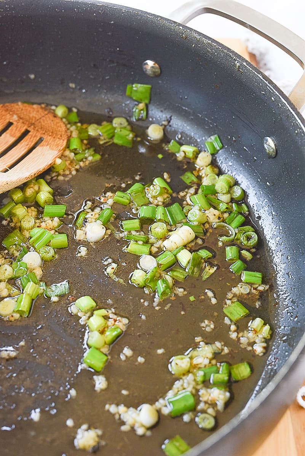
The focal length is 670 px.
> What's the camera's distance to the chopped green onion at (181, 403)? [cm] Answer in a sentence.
Along the camera's viewing axis, the chopped green onion at (181, 403) is 30.0 centimeters out.
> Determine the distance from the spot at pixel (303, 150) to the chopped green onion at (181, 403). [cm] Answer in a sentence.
distance from the spot at pixel (303, 150) to the chopped green onion at (181, 403) is roughly 13.5 centimeters
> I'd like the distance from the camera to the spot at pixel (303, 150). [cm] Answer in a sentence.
The estimated depth of the spot at pixel (303, 150) from the camera is 32.9 centimeters.
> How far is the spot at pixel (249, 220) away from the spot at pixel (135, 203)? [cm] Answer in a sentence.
The spot at pixel (249, 220) and the spot at pixel (135, 203) are 6.4 centimeters apart.
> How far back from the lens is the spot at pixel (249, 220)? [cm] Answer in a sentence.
The distance from the camera to the spot at pixel (249, 220) is 37.0 centimeters.
